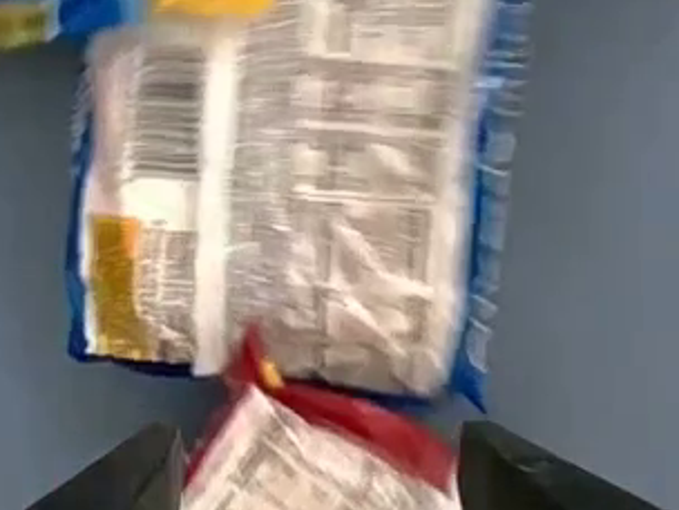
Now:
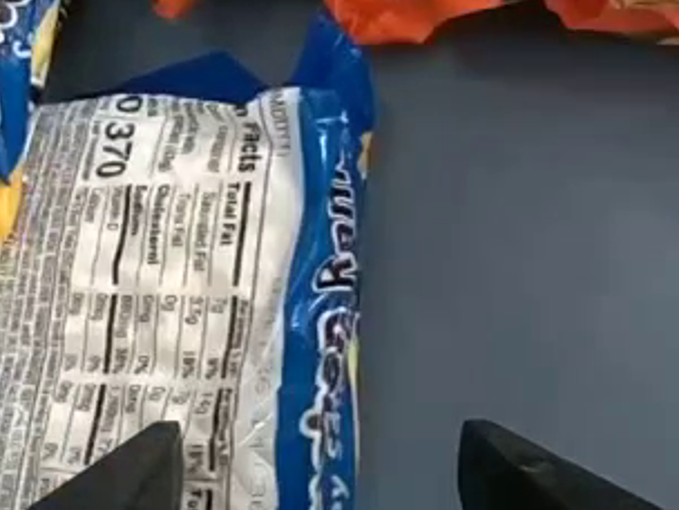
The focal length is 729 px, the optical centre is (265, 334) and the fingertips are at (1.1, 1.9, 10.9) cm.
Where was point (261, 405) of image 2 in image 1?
[460, 152]
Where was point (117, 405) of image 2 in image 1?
[347, 147]
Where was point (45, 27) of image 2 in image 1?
out of view
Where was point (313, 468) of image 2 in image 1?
[502, 198]
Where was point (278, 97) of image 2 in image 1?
out of view
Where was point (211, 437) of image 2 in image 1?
[423, 172]
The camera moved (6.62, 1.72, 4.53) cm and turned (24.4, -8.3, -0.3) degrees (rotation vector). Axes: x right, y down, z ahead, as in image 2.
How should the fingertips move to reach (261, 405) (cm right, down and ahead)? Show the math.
Match in image 1: (460, 152)
Lens distortion: small
Without the rotation = (460, 152) rotated by (-24.4, 8.3, 0.3) degrees = (576, 468)
Shift in x = 576 - 261 = 315 px
Pixels from centre = 576 - 265 = 311 px
Depth = (focal length * move right - pixels from centre * move ahead) / shift = (729 * 6.62 - 311 * 4.53) / 315 = (4825.98 - 1408.83) / 315 = 3417.15 / 315 = 10.8 cm
Right of the camera = (x - centre x) * depth / focal length = (261 - 265) * 10.8 / 729 = -0.1 cm
Down from the camera = (y - centre y) * depth / focal length = (405 - 334) * 10.8 / 729 = 1.1 cm
Offset = (right, down, depth) - fingertips = (-0.1, 1.1, 10.8) - (1.1, 1.9, 10.9) = (-1.2, -0.8, -0.1) cm
Would the fingertips close on that exact spot? yes
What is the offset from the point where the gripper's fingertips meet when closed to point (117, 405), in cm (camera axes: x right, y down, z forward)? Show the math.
Match in image 1: (347, 147)
Lens distortion: small
Without the rotation = (347, 147) rotated by (-24.4, 8.3, 0.3) degrees = (456, 463)
Shift in x = 456 - 117 = 339 px
Pixels from centre = 456 - 265 = 191 px
Depth = (focal length * move right - pixels from centre * move ahead) / shift = (729 * 6.62 - 191 * 4.53) / 339 = (4825.98 - 865.23) / 339 = 3960.75 / 339 = 11.7 cm
Right of the camera = (x - centre x) * depth / focal length = (117 - 265) * 11.7 / 729 = -2.4 cm
Down from the camera = (y - centre y) * depth / focal length = (405 - 334) * 11.7 / 729 = 1.1 cm
Offset = (right, down, depth) - fingertips = (-2.4, 1.1, 11.7) - (1.1, 1.9, 10.9) = (-3.5, -0.8, 0.8) cm
Would the fingertips close on that exact spot? maybe
